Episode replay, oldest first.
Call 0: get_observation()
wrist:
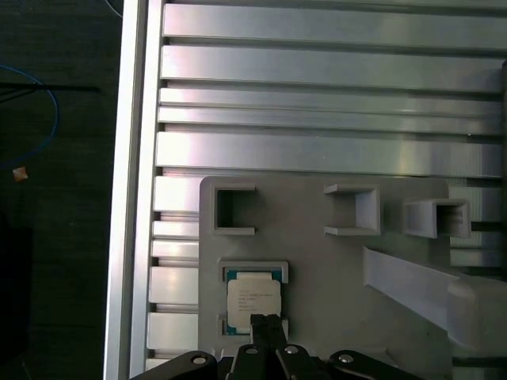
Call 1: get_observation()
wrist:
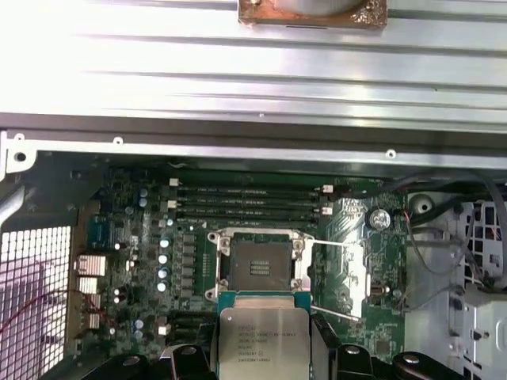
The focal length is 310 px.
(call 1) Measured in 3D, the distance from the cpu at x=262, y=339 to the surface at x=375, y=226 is 19.9 centimetres.
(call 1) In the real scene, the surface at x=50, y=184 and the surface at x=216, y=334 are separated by 14.4 centimetres, point to point.
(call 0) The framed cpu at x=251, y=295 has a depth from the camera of 25.0 centimetres.
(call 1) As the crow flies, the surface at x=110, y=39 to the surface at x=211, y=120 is 25.0 centimetres.
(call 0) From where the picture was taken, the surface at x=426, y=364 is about 26.5 centimetres away.
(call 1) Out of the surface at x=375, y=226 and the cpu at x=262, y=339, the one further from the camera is the surface at x=375, y=226.
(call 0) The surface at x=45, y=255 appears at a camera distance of 111.0 centimetres.
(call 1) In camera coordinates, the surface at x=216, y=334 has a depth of 13.7 centimetres.
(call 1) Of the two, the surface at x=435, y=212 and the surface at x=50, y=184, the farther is the surface at x=435, y=212.
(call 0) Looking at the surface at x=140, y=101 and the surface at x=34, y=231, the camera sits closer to the surface at x=140, y=101.
